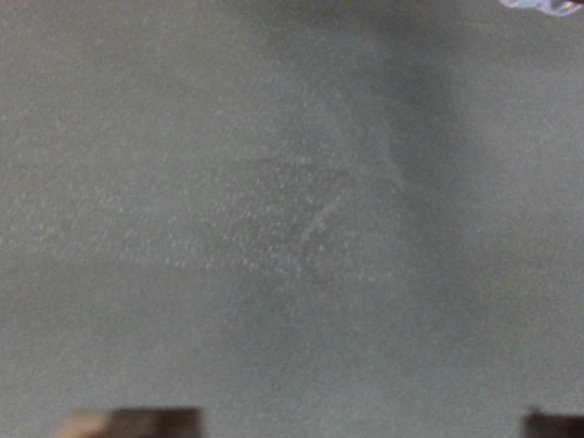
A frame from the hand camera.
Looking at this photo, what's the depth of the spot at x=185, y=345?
About 8.1 in from the camera.
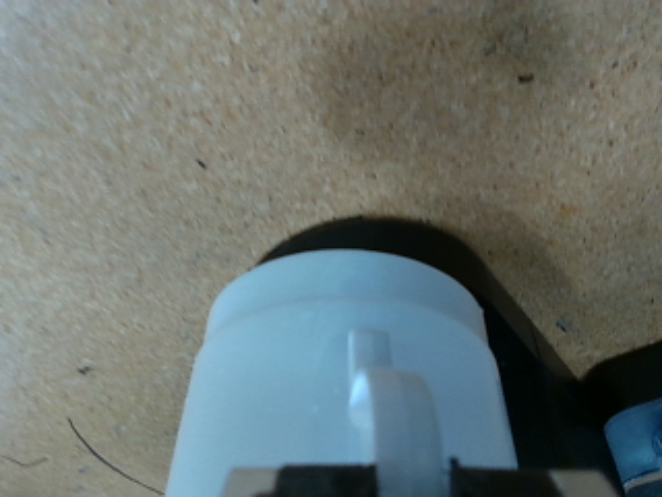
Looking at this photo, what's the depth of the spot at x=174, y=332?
About 12.3 in from the camera.
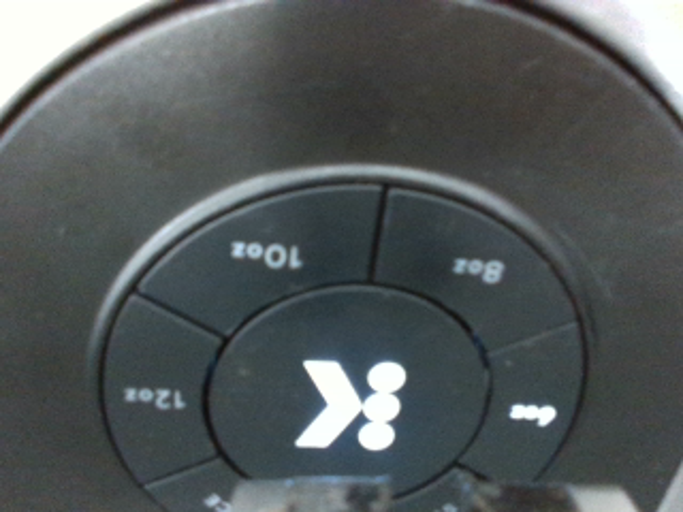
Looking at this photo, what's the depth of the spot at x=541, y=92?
About 2.8 in from the camera.
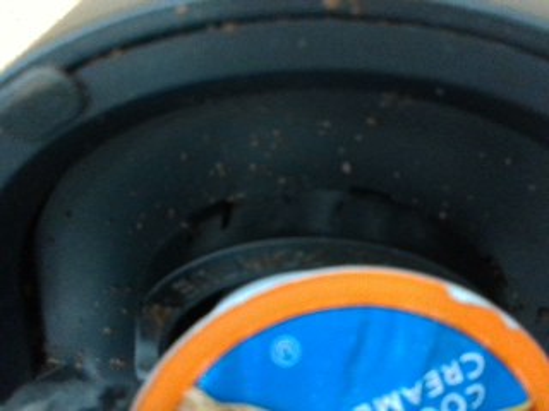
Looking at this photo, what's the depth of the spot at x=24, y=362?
About 3.7 in from the camera.
